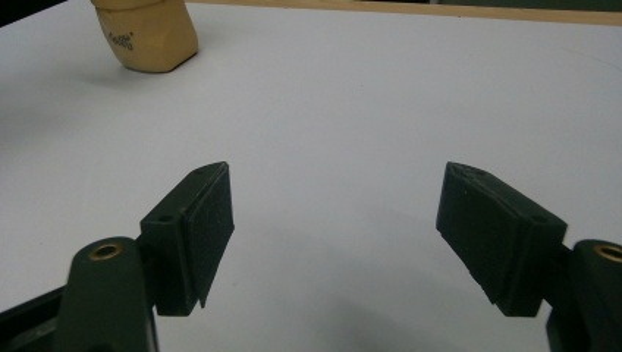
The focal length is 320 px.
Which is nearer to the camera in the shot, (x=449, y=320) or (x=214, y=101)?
(x=449, y=320)

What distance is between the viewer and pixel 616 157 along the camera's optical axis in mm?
169

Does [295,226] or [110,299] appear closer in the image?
[110,299]

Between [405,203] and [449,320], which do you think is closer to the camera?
[449,320]

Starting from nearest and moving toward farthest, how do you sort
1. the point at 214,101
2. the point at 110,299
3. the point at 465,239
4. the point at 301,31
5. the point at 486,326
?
the point at 110,299
the point at 465,239
the point at 486,326
the point at 214,101
the point at 301,31

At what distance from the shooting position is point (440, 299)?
0.128 m

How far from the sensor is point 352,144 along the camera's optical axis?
20.0cm

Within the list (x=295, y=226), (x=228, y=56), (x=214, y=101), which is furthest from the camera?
(x=228, y=56)

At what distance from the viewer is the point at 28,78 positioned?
323 millimetres

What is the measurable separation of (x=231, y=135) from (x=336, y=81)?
9.7cm

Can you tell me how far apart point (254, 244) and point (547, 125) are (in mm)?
187

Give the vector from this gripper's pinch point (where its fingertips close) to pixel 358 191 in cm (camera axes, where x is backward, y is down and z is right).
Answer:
(-6.0, 0.2, 1.7)

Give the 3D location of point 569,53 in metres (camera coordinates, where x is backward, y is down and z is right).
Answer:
(-0.246, -0.095, 0.202)

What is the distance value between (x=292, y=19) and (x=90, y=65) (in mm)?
221

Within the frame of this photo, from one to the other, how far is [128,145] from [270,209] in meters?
0.126

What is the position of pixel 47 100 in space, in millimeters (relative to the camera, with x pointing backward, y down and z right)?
(-287, -68, -238)

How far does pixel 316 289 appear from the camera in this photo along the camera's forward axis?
13.7 centimetres

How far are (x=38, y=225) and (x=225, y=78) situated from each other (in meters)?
0.171

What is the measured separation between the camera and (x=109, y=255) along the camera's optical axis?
65 mm

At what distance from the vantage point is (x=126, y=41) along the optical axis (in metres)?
0.278

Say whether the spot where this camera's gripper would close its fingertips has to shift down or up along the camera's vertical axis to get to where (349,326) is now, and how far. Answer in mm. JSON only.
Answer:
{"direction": "down", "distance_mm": 53}

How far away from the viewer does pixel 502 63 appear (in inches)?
9.74

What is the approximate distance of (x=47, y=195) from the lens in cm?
19.7

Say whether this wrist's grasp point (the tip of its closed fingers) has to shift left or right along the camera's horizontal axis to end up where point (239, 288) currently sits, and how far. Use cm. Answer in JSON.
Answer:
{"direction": "left", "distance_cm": 4.0}

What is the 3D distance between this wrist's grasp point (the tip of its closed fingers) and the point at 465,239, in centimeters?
4.3

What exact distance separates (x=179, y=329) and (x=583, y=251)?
0.448ft

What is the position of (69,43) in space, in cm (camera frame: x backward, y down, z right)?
(-38.4, -16.1, -29.2)
